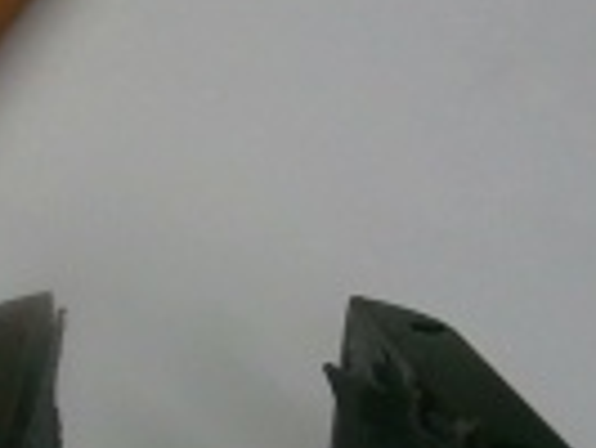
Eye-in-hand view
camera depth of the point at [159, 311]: 19.1 centimeters.
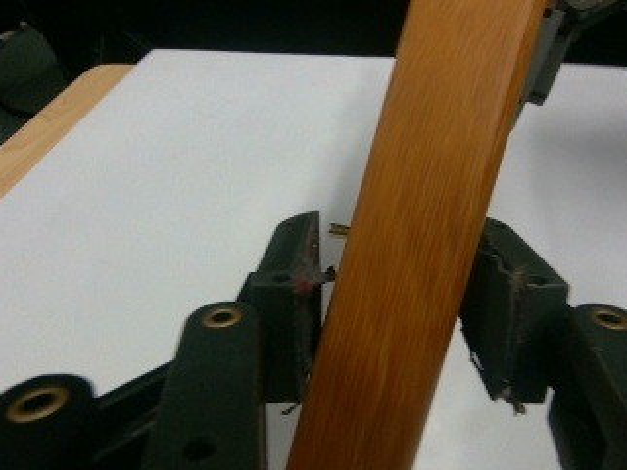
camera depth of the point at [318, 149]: 35.6 centimeters.
